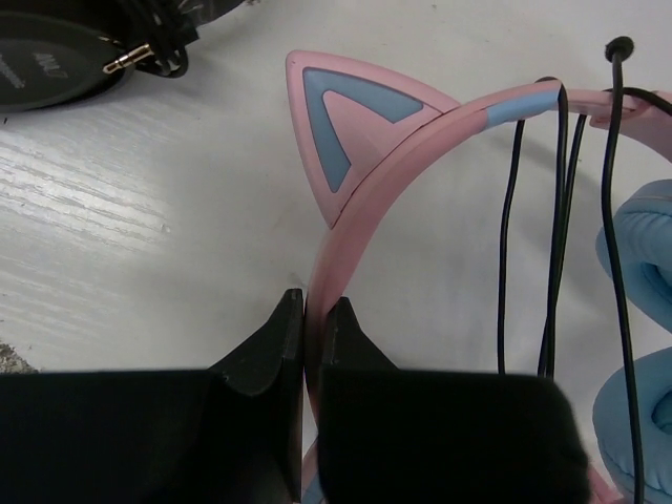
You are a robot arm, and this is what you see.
Prompt: Where in the image can you see a pink cat-eared headband? It may not be in the frame, in which case answer "none".
Response: column 420, row 137

Prompt: Taking the point at column 235, row 18 as the closer one, how much farther is the point at column 424, row 211, in centimeters? Roughly is fine. Answer in a sentence.
Response: It's 4 cm farther away.

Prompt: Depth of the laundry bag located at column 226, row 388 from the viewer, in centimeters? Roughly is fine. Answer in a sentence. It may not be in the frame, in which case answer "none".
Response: none

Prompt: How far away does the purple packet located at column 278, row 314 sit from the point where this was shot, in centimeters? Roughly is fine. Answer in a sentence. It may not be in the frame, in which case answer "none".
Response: none

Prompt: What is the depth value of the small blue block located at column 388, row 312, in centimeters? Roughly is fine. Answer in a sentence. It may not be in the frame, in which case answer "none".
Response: none

